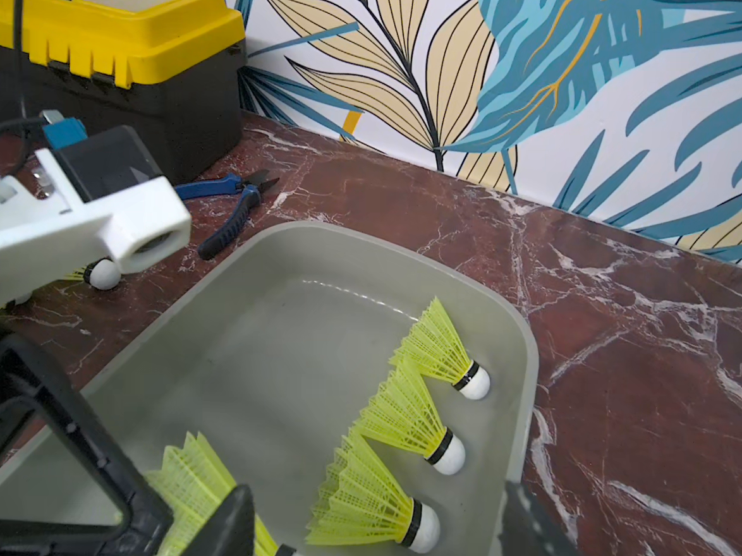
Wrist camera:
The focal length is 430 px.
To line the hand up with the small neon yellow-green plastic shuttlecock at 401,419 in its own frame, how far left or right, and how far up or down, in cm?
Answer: Shift 1.5 centimetres to the right and 13.1 centimetres down.
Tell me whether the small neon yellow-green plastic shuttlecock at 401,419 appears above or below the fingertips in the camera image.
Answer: In the camera image, the small neon yellow-green plastic shuttlecock at 401,419 is above the fingertips.
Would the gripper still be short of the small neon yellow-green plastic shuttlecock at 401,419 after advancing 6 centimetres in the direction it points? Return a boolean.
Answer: true
